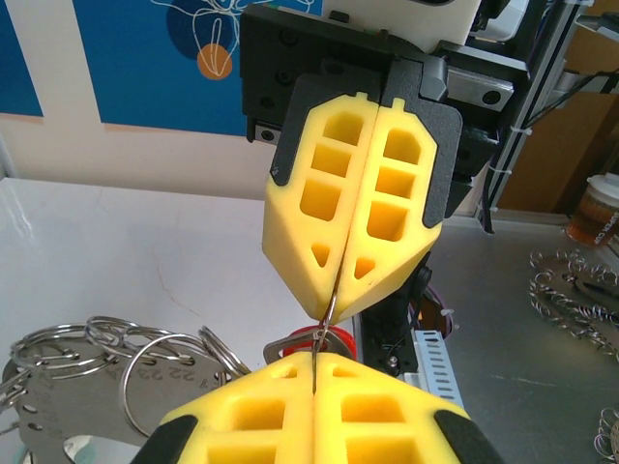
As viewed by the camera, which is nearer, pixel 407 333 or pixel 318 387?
pixel 318 387

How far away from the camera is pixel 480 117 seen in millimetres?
142

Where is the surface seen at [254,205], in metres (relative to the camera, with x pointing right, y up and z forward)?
(-0.113, 0.053, 0.781)

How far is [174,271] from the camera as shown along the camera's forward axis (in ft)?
1.998

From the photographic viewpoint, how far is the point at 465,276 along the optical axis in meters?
0.664

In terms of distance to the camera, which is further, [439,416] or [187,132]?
[187,132]

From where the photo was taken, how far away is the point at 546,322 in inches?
23.19

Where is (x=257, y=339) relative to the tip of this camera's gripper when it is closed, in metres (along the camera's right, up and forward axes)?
(-0.073, -0.113, 0.424)

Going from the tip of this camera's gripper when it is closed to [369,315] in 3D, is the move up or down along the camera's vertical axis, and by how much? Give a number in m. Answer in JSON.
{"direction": "down", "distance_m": 0.085}

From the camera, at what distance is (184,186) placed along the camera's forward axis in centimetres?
81.2

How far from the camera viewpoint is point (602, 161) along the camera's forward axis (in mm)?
948

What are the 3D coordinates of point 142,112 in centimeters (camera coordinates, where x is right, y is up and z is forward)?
(-32.0, 22.7, 72.3)

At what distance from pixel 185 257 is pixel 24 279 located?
0.233 m

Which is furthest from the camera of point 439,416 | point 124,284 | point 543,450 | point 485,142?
point 124,284

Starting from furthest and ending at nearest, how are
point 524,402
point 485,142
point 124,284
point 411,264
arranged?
point 124,284 > point 524,402 > point 485,142 > point 411,264

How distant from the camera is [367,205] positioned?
0.103 metres

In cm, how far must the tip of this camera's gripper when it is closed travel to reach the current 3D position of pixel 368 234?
4.1

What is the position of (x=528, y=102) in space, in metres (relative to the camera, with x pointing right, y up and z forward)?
(0.385, 0.226, 0.664)

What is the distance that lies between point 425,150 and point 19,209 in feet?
2.707

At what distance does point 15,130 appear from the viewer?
0.755 metres

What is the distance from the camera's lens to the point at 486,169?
772 mm

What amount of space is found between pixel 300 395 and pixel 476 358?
0.533 m

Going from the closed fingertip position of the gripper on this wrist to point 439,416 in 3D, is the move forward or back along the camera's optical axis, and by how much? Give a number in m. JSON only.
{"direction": "back", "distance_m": 0.030}

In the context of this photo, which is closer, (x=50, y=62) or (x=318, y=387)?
(x=318, y=387)

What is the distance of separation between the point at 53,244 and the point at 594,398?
83.7cm

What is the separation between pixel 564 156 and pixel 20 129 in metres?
1.255

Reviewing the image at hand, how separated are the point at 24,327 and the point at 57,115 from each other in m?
0.438
